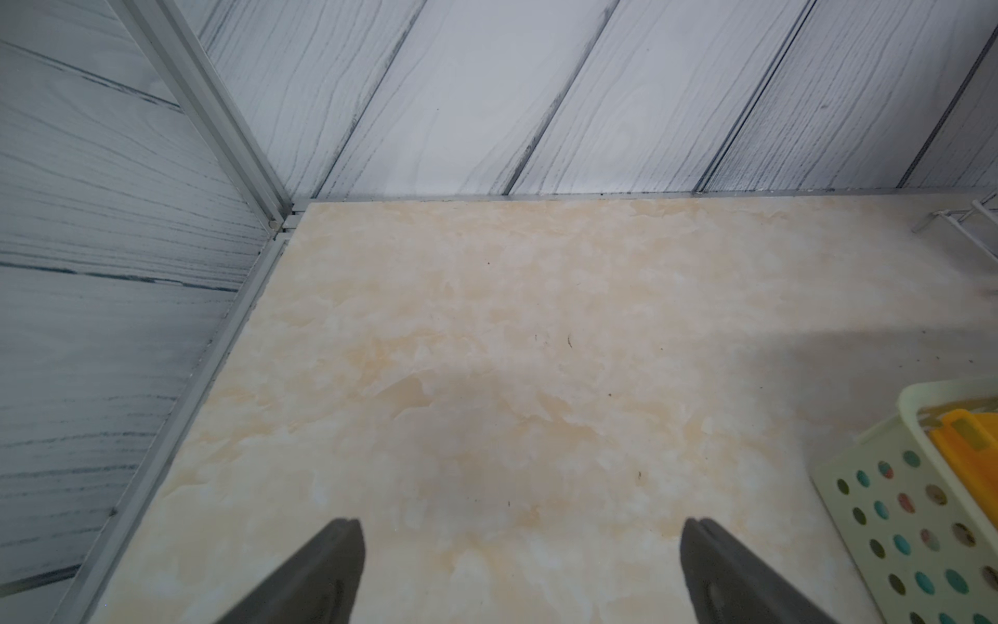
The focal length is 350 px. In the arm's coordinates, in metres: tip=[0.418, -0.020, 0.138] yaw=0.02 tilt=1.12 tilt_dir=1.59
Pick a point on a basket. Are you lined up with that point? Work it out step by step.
Basket: at (884, 518)
Spot straight below the gripper: (513, 574)
Gap right in the image ≈ 0.192 m
Gap up in the image ≈ 0.018 m
Image right, in the arm's axes = (cos(yaw), sin(yaw)) = (cos(0.02), sin(0.02)) = (1.000, 0.020)
Image up, in the arm's axes = (-sin(yaw), cos(yaw)) = (-0.020, 1.000)
Move = gap right × image right + gap up × image up = 0.192 × (1.000, 0.020) + 0.018 × (-0.020, 1.000) = (0.192, 0.022) m
Goal = tip + move = (0.418, -0.020) + (0.192, 0.022) = (0.610, 0.002) m
Distance to move = √(0.192² + 0.022²) = 0.193 m
Lined up (within 0.02 m)? 0.193 ≥ 0.02, so no
